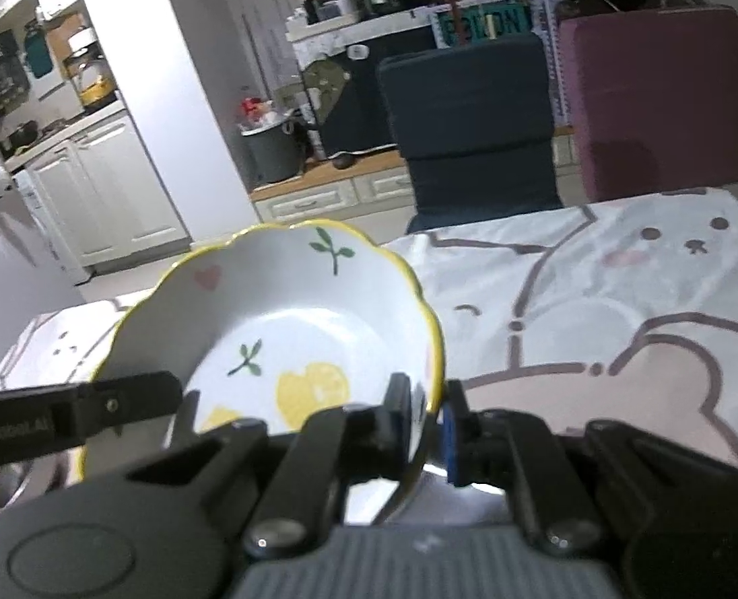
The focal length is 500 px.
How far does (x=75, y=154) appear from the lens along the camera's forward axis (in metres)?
2.324

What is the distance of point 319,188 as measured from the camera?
227.7 centimetres

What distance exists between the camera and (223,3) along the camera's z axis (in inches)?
84.45

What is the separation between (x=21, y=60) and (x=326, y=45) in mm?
2283

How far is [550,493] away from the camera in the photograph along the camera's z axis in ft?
0.211

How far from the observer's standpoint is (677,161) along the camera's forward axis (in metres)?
1.676

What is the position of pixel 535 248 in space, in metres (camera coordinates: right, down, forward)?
(0.188, -0.057, 0.546)

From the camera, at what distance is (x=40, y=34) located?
91.83 inches

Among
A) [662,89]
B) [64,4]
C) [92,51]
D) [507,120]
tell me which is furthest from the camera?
[92,51]

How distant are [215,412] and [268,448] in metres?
0.116

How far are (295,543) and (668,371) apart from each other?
0.402 metres

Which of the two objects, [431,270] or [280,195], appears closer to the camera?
[431,270]

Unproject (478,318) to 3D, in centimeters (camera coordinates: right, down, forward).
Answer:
(10.9, 2.0, 49.3)

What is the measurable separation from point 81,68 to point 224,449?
2998 mm

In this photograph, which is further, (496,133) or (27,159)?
(27,159)

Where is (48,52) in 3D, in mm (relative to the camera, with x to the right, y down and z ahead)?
(-2083, -1493, 2408)

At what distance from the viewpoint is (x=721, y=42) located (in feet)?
4.504

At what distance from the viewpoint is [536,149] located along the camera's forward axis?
3.682 feet

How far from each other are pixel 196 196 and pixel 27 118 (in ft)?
5.654

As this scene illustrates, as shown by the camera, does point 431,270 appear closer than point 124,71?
Yes

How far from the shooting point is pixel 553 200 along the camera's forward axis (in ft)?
3.915

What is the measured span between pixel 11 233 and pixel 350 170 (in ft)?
4.875

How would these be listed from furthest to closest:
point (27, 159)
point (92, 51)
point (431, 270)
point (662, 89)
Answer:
1. point (27, 159)
2. point (92, 51)
3. point (662, 89)
4. point (431, 270)
